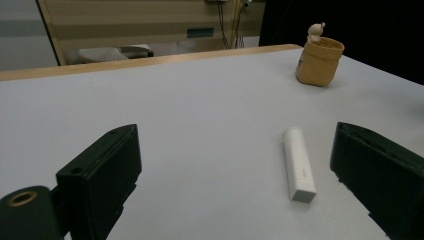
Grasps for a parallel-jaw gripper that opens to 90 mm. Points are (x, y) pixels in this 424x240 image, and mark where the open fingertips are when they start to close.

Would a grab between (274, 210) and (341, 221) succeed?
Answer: No

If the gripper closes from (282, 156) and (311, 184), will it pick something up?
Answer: No

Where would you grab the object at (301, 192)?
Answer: [[275, 161], [315, 168]]

